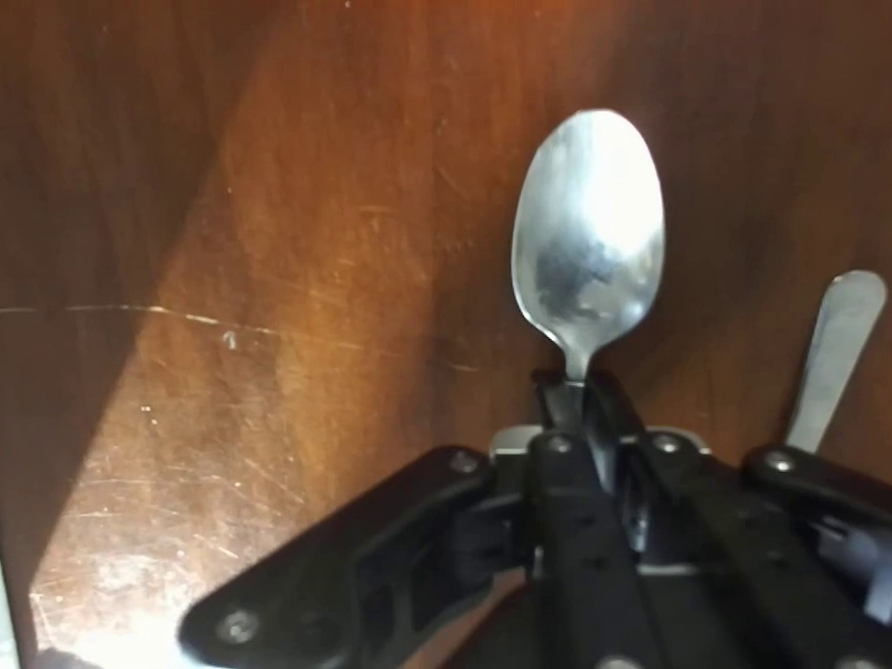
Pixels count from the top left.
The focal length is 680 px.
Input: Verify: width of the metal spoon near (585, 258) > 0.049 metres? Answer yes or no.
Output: No
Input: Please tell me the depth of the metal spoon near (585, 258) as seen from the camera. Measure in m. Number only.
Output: 0.148
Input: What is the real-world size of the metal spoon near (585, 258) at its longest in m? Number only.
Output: 0.063
